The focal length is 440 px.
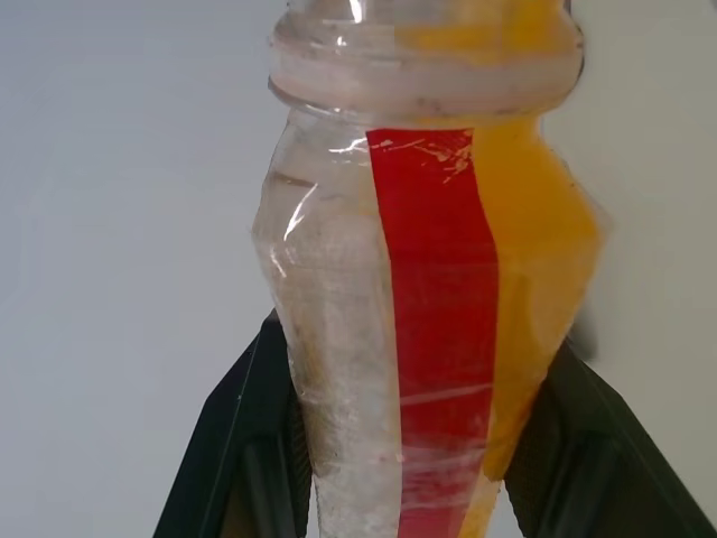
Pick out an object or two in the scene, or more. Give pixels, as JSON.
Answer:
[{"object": "bottle", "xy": [431, 280]}]

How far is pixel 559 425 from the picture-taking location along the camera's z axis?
0.202 ft

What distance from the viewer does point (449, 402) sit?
0.062m

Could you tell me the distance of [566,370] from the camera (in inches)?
2.64

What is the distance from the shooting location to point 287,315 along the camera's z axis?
0.213ft

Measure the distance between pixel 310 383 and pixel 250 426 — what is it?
10mm

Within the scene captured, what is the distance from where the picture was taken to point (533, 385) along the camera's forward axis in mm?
65

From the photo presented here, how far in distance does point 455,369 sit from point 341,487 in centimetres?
3.4

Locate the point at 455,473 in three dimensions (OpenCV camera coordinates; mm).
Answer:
(14, 32, 68)

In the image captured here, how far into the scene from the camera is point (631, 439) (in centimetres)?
6.1

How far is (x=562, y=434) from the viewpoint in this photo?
0.061 metres

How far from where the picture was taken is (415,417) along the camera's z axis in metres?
0.063

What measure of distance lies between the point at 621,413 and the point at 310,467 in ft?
0.164

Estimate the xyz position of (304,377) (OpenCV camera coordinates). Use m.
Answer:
(-0.008, 0.017, 0.066)
